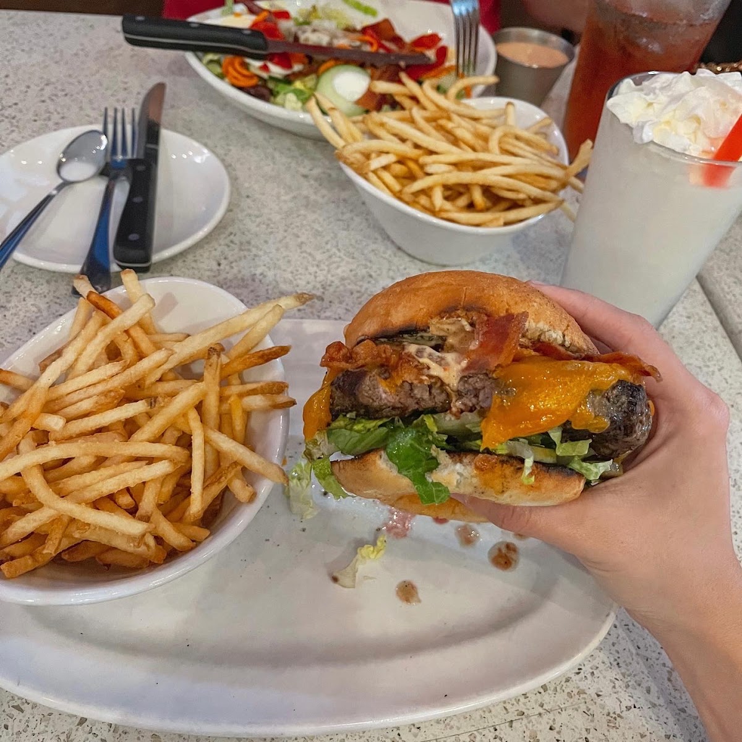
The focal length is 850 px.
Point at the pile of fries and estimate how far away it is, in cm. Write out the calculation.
Pixel: (453, 154)
Opposite edges: (308, 110), (580, 188)
Span in pixels = sqrt((580 - 308)**2 + (188 - 110)**2) = 283 px
Real span ~ 14.7 cm
Depth = focal length * real span / span in pixels = 850 * 14.7 / 283 = 44.2 cm
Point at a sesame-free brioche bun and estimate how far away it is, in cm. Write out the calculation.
Pixel: (470, 297)
Opposite edges: (365, 304), (579, 326)
Span in pixels = sqrt((579 - 365)**2 + (326 - 304)**2) = 215 px
Real span ~ 8.1 cm
Depth = focal length * real span / span in pixels = 850 * 8.1 / 215 = 32.0 cm
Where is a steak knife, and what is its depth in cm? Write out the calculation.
Pixel: (241, 41)
Opposite edges: (121, 27), (430, 60)
Span in pixels = sqrt((430 - 121)**2 + (60 - 27)**2) = 311 px
Real span ~ 18.6 cm
Depth = focal length * real span / span in pixels = 850 * 18.6 / 311 = 50.8 cm
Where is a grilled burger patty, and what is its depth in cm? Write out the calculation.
Pixel: (479, 396)
Opposite edges: (332, 387), (650, 420)
Span in pixels = sqrt((650 - 332)**2 + (420 - 387)**2) = 320 px
Real span ~ 11.3 cm
Depth = focal length * real span / span in pixels = 850 * 11.3 / 320 = 30.0 cm
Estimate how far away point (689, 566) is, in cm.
30.4
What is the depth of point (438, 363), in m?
0.30
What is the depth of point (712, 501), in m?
0.31
